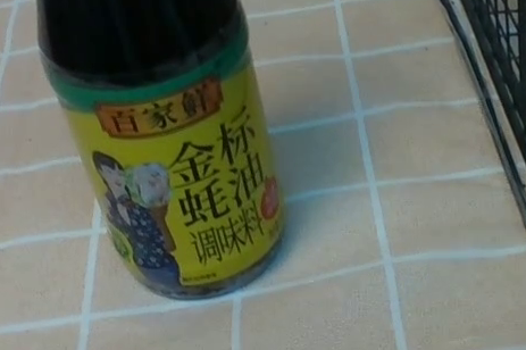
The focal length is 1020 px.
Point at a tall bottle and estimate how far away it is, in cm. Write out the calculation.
Location: (140, 11)
Edge pixels: (40, 47), (241, 6)
Apparent size = sqrt((241 - 40)^2 + (47 - 6)^2) = 205 px
Actual size: about 5.3 cm
Distance = focal length * actual size / apparent size = 1020 * 5.3 / 205 = 26.4 cm
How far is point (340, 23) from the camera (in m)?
0.427
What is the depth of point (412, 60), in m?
0.401
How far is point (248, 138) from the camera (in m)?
0.288
